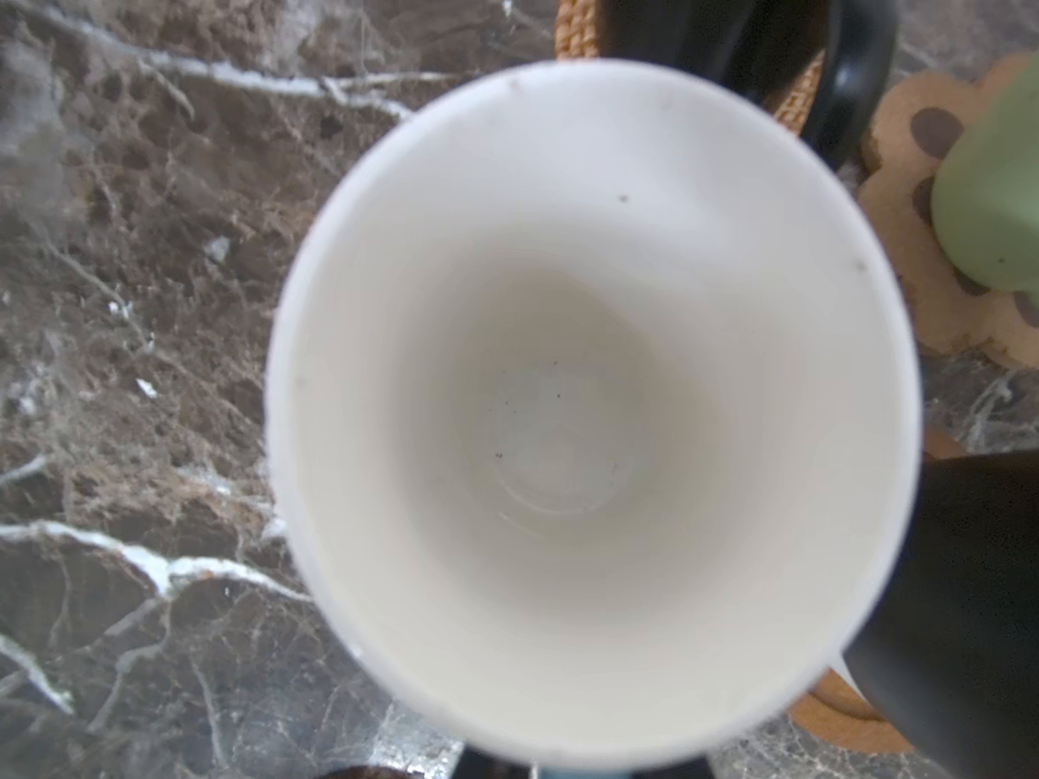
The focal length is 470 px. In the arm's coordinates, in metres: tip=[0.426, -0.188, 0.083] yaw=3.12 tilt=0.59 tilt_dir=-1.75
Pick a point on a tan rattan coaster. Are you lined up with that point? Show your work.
Tan rattan coaster: pixel (578, 28)
Where the gripper would land: (552, 596)
Error right in the image ≈ 0.009 m
Error up in the image ≈ 0.195 m
Image right, in the arm's axes = (cos(yaw), sin(yaw)) = (cos(3.12), sin(3.12)) = (-1.000, 0.022)
Image up, in the arm's axes = (-sin(yaw), cos(yaw)) = (-0.022, -1.000)
Move = error right · image right + error up · image up = 0.009 · (-1.000, 0.022) + 0.195 · (-0.022, -1.000) = (-0.013, -0.195) m
Goal = tip + move = (0.426, -0.188) + (-0.013, -0.195) = (0.413, -0.383) m
Distance to move = √((-0.013)² + (-0.195)²) = 0.195 m
Lined up (within 0.02 m)? 0.195 ≥ 0.02, so no
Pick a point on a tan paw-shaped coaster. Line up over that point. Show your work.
Tan paw-shaped coaster: pixel (928, 238)
Where the gripper would land: (552, 596)
Error right in the image ≈ 0.145 m
Error up in the image ≈ 0.125 m
Image right, in the arm's axes = (cos(yaw), sin(yaw)) = (cos(3.12), sin(3.12)) = (-1.000, 0.022)
Image up, in the arm's axes = (-sin(yaw), cos(yaw)) = (-0.022, -1.000)
Move = error right · image right + error up · image up = 0.145 · (-1.000, 0.022) + 0.125 · (-0.022, -1.000) = (-0.148, -0.122) m
Goal = tip + move = (0.426, -0.188) + (-0.148, -0.122) = (0.278, -0.310) m
Distance to move = √((-0.148)² + (-0.122)²) = 0.192 m
Lined up before moving (within 0.02 m)? 0.192 ≥ 0.02, so no
